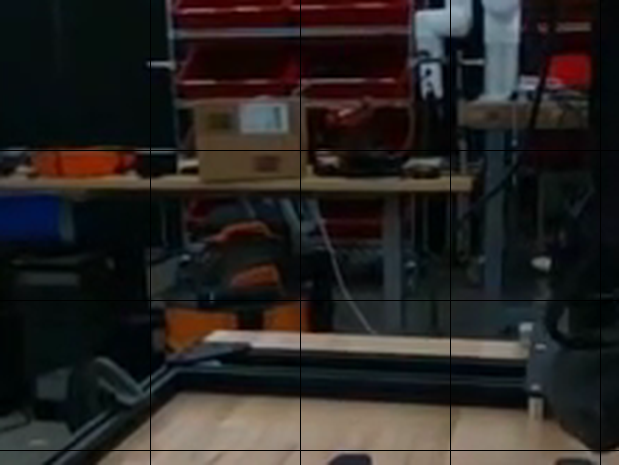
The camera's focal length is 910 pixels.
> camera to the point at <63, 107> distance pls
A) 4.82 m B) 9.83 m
A
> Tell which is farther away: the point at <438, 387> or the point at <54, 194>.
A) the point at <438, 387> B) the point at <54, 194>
B
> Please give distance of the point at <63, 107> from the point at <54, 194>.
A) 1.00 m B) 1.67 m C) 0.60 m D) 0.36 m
B
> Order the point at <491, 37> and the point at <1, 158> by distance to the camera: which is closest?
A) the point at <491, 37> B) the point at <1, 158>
A
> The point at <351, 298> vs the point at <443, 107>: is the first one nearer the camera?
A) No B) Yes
A
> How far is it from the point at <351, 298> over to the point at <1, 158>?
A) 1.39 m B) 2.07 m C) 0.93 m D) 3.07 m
A
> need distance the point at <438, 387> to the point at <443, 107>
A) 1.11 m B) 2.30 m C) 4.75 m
B
